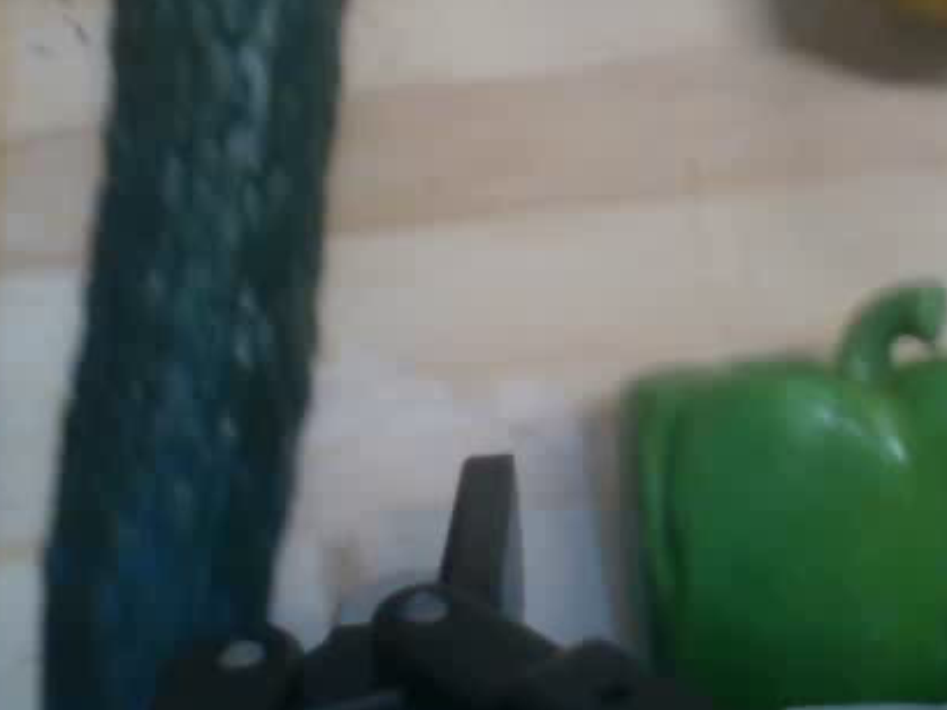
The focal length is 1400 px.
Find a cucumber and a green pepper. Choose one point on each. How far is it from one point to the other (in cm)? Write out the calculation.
Cucumber: pixel (217, 251), depth ~ 20.0 cm
Green pepper: pixel (890, 509), depth ~ 17.9 cm
Gap across the image ~ 9.7 cm
Depth gap = 20.0 - 17.9 = 2.1 cm
Distance = sqrt(gap across the image**2 + depth gap**2) = sqrt(9.7**2 + 2.1**2) = 9.9 cm
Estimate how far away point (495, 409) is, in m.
0.23
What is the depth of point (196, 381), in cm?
19.8
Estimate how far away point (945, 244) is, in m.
0.23
